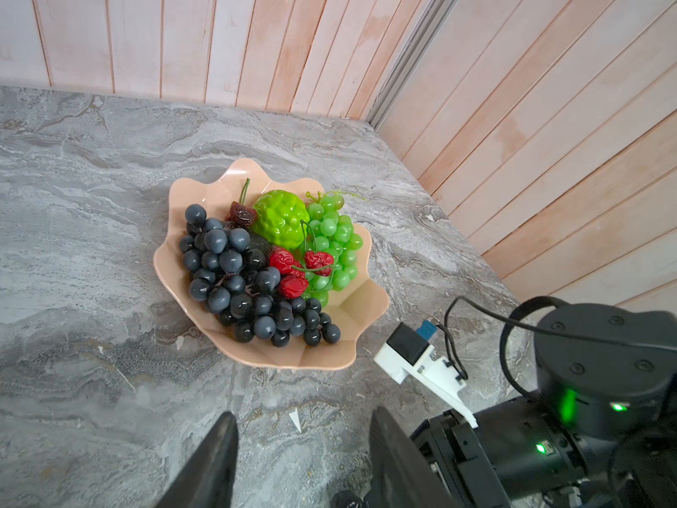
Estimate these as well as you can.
- How far do I shift left or right to line up with the bright green knobbly fruit at <281, 217> (centimetres)? A rough figure will do.
- 2 centimeters left, approximately.
- How far forward of the tool tip is the red cherries at <291, 272>, along the tool axis (centimetres)? A rough figure will do.
- Approx. 19 centimeters.
- I want to know how far the bright green knobbly fruit at <281, 217> is from the camera. (in centimetres) A rough figure will do.
- Depth: 31 centimeters.
- Estimate how far the red cherries at <291, 272> sits to the left or right of the gripper tips. (in centimetres) A rough figure will do.
- Roughly 1 centimeter left for the red cherries at <291, 272>.
